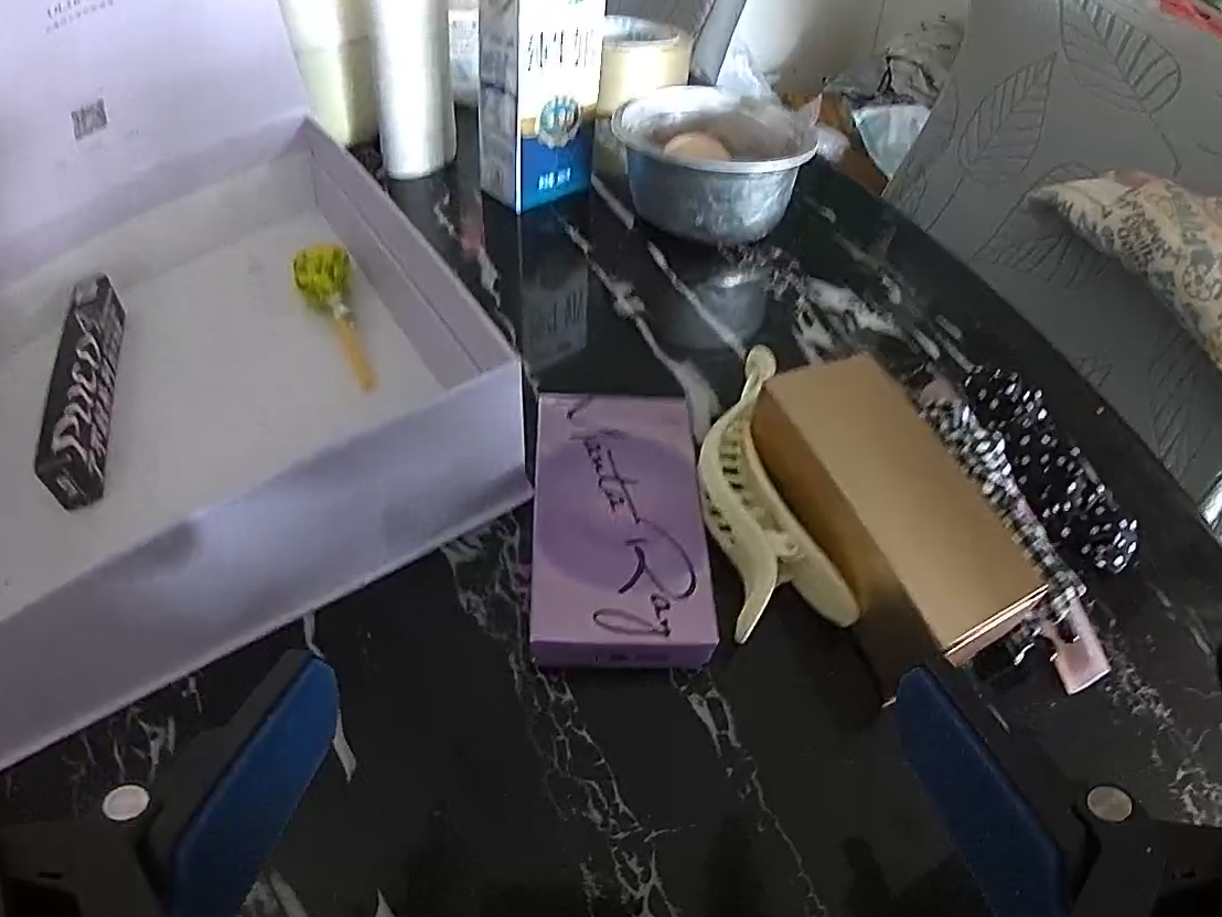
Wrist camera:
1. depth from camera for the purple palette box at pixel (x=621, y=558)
0.187 metres
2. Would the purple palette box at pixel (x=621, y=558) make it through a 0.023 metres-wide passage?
no
